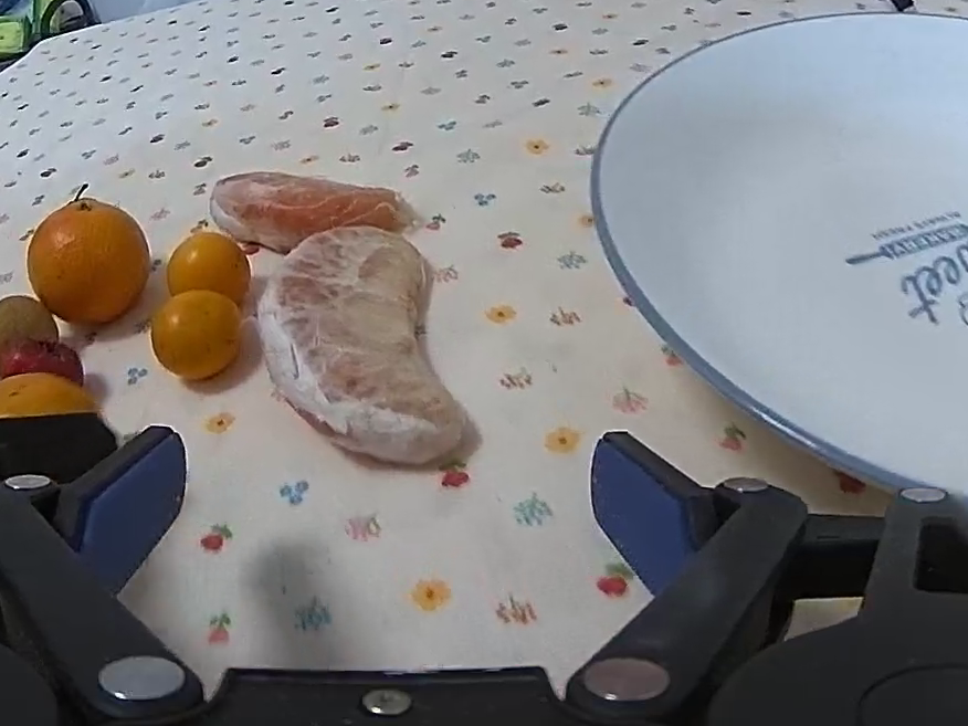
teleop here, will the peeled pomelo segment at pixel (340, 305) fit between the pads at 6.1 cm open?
yes
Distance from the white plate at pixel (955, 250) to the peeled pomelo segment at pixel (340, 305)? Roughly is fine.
17 cm
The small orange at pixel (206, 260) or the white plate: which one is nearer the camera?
the white plate
